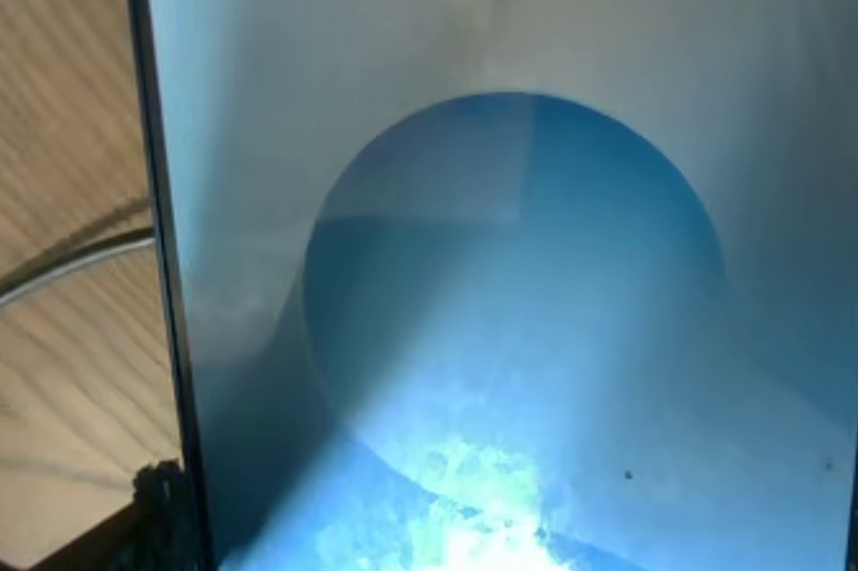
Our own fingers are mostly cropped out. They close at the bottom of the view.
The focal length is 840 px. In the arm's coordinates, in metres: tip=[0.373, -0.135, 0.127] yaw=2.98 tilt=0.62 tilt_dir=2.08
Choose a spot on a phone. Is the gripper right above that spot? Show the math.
Phone: pixel (528, 14)
Going straight down, the gripper lands at: (518, 543)
Offset right in the image ≈ 0.012 m
Offset up in the image ≈ 0.051 m
Image right, in the arm's axes = (cos(yaw), sin(yaw)) = (cos(2.98), sin(2.98)) = (-0.987, 0.161)
Image up, in the arm's axes = (-sin(yaw), cos(yaw)) = (-0.161, -0.987)
Move = offset right × image right + offset up × image up = 0.012 × (-0.987, 0.161) + 0.051 × (-0.161, -0.987) = (-0.020, -0.048) m
New position = tip + move = (0.373, -0.135) + (-0.020, -0.048) = (0.353, -0.183) m
Length of the move = √((-0.020)² + (-0.048)²) = 0.052 m
Lined up (within 0.02 m)? 0.052 ≥ 0.02, so no
